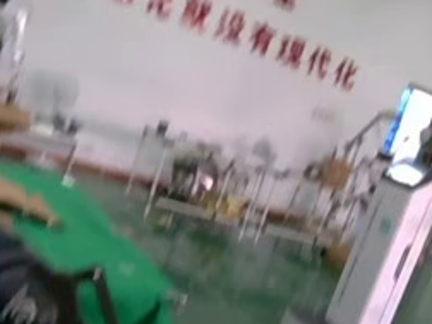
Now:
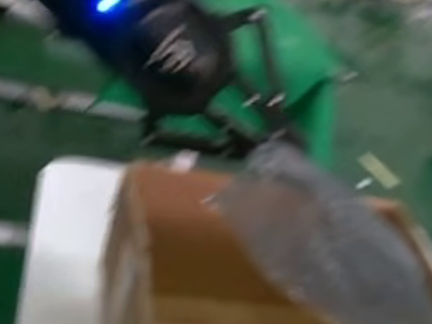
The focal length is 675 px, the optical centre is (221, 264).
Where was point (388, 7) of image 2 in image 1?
[216, 228]
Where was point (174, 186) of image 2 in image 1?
out of view
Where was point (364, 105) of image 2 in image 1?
[202, 319]
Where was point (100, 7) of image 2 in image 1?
out of view
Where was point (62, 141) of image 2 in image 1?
out of view
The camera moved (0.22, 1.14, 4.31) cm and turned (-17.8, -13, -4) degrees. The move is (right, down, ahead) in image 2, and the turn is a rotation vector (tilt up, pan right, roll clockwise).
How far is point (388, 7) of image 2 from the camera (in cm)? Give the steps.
In image 1: (216, 228)
Lens distortion: small
Without the rotation = (216, 228) rotated by (17.8, 13, 4) degrees = (389, 8)
Shift in x = 389 - 388 = 1 px, too small to triangulate
Depth ≈ 577.9 cm
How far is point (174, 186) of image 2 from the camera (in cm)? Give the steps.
In image 1: out of view, so can't triangulate
Depth ≈ 70.6 cm
